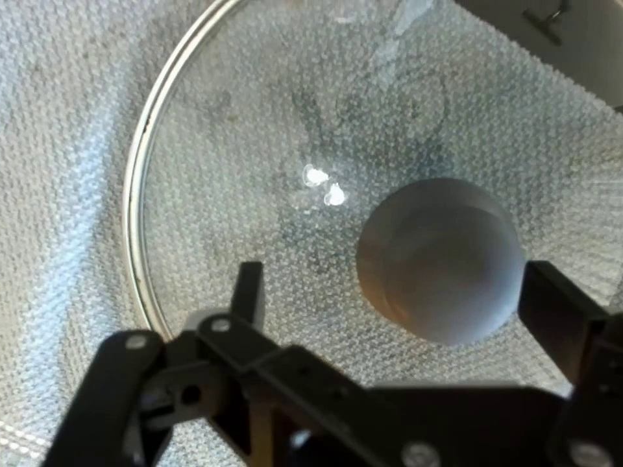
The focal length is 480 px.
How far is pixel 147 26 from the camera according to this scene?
19.6 cm

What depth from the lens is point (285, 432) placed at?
102mm

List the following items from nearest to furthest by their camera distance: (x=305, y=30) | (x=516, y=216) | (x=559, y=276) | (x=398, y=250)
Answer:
(x=559, y=276)
(x=398, y=250)
(x=305, y=30)
(x=516, y=216)

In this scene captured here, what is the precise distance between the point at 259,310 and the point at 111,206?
114 mm

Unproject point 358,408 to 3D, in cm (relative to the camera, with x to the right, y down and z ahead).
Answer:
(0.8, 3.0, 8.1)

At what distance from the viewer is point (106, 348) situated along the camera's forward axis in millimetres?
104

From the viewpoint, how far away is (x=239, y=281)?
0.452 ft

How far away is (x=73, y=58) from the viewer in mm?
200

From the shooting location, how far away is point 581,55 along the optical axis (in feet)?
0.666

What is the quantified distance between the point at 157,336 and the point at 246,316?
0.079ft

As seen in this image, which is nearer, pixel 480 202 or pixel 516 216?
pixel 480 202

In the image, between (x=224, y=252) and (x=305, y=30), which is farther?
(x=224, y=252)

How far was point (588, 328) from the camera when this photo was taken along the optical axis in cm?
12.6

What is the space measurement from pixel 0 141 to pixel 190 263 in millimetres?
98

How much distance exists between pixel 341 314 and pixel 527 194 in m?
0.102

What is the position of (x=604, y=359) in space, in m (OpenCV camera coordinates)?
(0.059, 0.026, 0.097)

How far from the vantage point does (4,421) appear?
0.790ft

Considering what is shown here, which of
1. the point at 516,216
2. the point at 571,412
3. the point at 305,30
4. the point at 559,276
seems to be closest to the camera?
the point at 571,412

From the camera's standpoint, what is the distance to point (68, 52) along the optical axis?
0.655 ft

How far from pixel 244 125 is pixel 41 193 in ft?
0.312

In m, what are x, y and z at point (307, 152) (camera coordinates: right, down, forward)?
(-0.002, -0.036, 0.211)

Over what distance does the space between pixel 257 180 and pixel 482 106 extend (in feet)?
0.340
